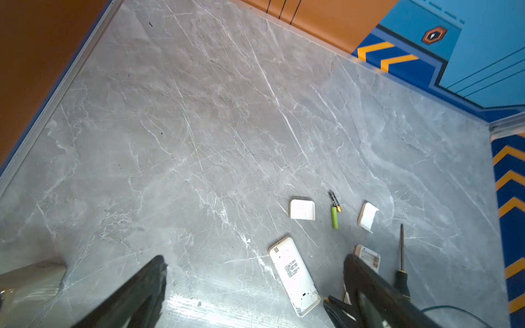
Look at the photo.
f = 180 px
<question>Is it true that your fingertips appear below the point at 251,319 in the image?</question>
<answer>no</answer>
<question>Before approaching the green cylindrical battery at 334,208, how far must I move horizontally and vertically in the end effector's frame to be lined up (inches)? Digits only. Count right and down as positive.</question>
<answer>(+7.0, +7.2)</answer>
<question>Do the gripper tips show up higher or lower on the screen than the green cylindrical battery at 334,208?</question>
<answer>lower</answer>
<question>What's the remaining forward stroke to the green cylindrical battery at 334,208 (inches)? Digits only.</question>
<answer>10.0</answer>
